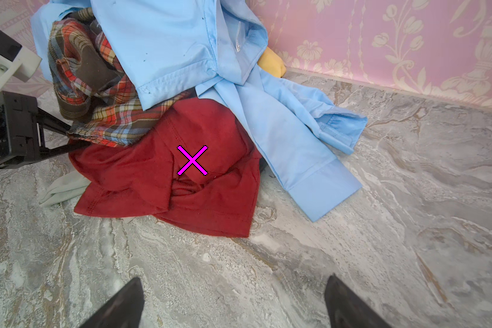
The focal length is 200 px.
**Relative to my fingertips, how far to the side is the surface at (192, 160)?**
2.0 inches left

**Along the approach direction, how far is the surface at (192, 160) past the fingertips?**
7.6 inches

